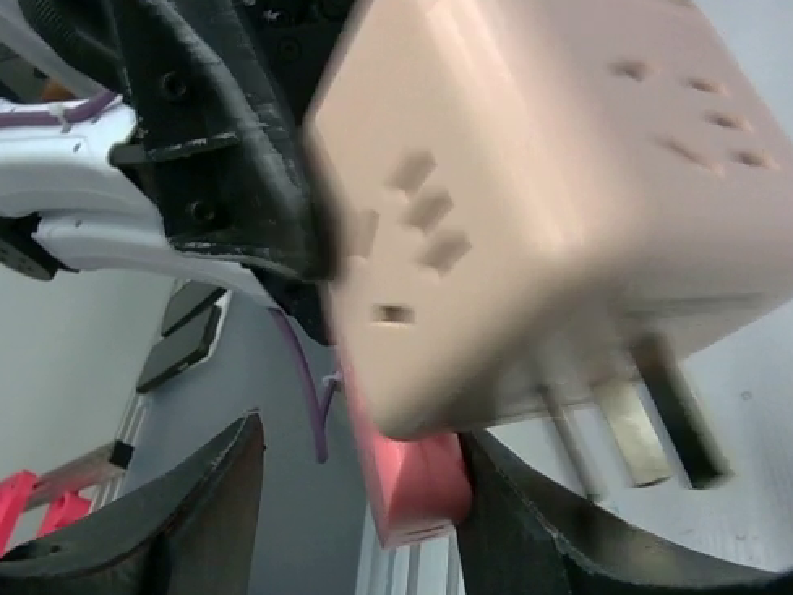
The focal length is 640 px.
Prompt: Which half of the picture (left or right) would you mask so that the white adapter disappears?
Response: right

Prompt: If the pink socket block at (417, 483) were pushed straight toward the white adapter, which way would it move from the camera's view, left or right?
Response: right

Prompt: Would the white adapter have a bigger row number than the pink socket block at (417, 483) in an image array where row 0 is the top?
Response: no

